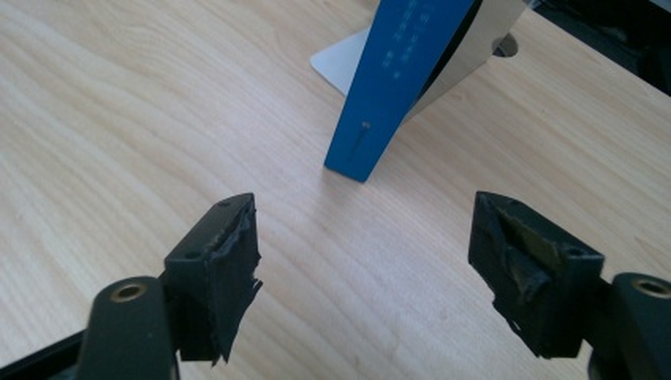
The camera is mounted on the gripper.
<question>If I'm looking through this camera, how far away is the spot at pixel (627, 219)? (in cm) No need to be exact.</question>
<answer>24</answer>
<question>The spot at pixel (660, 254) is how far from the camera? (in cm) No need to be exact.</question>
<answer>23</answer>
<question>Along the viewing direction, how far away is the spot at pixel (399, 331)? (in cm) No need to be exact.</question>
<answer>17</answer>
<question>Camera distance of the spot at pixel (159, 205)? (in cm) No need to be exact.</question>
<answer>18</answer>
